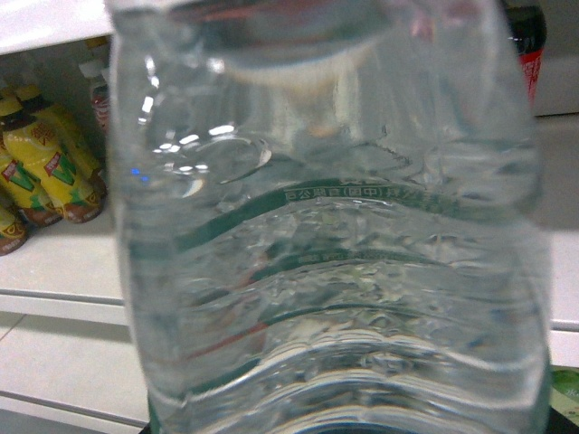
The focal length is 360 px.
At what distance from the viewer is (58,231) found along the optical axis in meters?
0.588

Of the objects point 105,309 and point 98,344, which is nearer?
point 105,309

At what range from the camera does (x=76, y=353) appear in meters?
0.706

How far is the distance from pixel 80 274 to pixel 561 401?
23.22 inches

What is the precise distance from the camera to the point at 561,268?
0.313 metres

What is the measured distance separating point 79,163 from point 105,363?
37.1 cm

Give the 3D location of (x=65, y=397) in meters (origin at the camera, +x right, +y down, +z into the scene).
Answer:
(-0.411, 0.304, 0.635)

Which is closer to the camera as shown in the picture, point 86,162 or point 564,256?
point 564,256

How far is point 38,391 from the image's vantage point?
0.660 m

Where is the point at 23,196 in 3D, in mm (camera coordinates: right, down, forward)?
(-436, -48, 568)

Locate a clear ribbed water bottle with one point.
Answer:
(335, 272)

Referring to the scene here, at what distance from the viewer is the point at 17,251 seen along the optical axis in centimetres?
56.3

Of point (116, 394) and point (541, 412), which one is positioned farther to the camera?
point (116, 394)

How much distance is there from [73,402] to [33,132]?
17.94 inches

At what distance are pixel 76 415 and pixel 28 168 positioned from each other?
41.5 cm

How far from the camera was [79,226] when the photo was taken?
0.584 meters

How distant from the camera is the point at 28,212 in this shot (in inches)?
22.95

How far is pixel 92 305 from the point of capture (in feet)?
1.429
